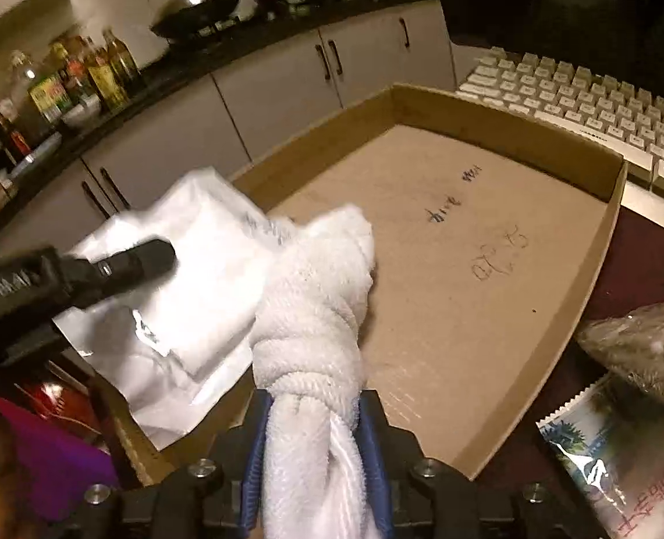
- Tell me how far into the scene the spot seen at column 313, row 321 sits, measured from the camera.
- 12.2 cm
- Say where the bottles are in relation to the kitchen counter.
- On the counter
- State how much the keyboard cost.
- Can't tell from the photo
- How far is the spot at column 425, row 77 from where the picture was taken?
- 131.5 cm
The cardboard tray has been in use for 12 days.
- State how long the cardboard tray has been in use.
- The cardboard tray has been in use for 12 days.
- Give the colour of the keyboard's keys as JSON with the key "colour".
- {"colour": "white"}
